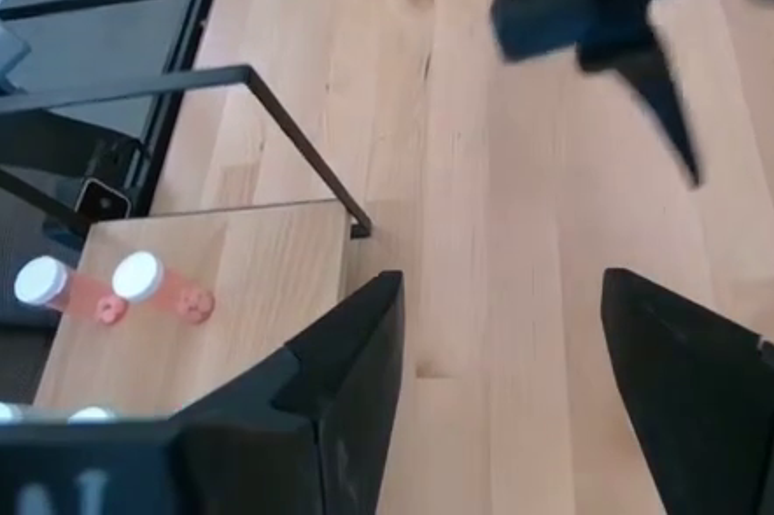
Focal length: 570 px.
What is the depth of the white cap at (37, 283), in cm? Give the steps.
Actual size: about 3.0 cm
Edge pixels: (20, 300), (60, 261)
Size in the image = sqrt((60 - 20)^2 + (300 - 261)^2) = 56 px
Distance = focal length * actual size / size in the image = 570 * 3.0 / 56 = 30.5 cm
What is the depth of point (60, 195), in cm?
40.2
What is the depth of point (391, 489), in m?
0.334
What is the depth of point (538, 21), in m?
0.177
